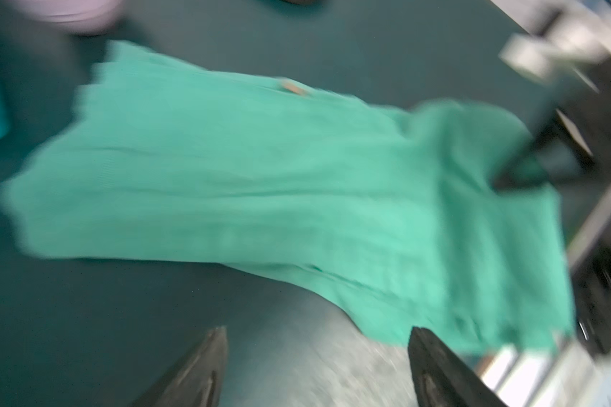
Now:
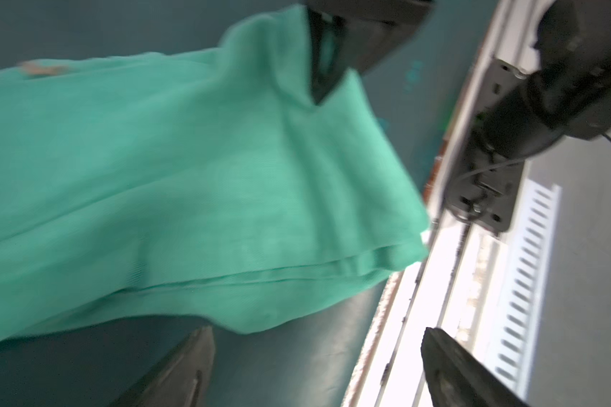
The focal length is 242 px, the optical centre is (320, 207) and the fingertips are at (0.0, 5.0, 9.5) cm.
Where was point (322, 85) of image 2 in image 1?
[511, 182]
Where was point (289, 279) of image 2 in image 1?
[420, 315]
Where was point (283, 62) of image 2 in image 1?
[465, 145]
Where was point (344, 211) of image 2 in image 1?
[490, 282]
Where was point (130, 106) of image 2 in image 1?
[337, 134]
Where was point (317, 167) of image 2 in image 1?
[472, 236]
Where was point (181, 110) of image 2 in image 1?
[372, 151]
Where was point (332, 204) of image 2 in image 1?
[478, 271]
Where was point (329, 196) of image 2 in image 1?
[478, 264]
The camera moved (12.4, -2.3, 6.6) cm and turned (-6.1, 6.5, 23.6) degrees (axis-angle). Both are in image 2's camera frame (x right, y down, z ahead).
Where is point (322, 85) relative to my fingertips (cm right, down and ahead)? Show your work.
Match in image 1: (511, 182)
Lens distortion: small
Corrected for the turn = (511, 182) rotated by (6.1, -6.5, -23.6) degrees = (447, 93)
Shift in x = 447 − 322 = 125 px
Pixels from centre = 447 − 320 = 127 px
Depth = (focal length × move right − pixels from centre × move ahead) ÷ shift = (242 × 12.4 − 127 × 6.6) ÷ 125 = (3000.8 − 838.2) ÷ 125 = 2162.6 ÷ 125 = 17.3 cm
Right of the camera ≈ 0.2 cm
Down from the camera ≈ -8.2 cm
From the fingertips = (right, down, depth) − fingertips = (0.2, -8.2, 17.3) − (0.0, 5.0, 9.5) = (0.2, -13.2, 7.8) cm
Would closing now pinch that exact spot? no
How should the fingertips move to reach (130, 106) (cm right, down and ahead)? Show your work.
Match in image 1: (337, 134)
Lens distortion: small
Corrected for the turn = (337, 134) rotated by (6.1, -6.5, -23.6) degrees = (273, 110)
Shift in x = 273 − 130 = 143 px
Pixels from centre = 273 − 320 = -47 px
Depth = (focal length × move right − pixels from centre × move ahead) ÷ shift = (242 × 12.4 − (-47) × 6.6) ÷ 143 = (3000.8 − (-310.2)) ÷ 143 = 3311 ÷ 143 = 23.2 cm
Right of the camera ≈ -18.3 cm
Down from the camera ≈ -9.1 cm
From the fingertips = (right, down, depth) − fingertips = (-18.3, -9.1, 23.2) − (0.0, 5.0, 9.5) = (-18.3, -14.1, 13.7) cm
Would closing now pinch that exact spot? no
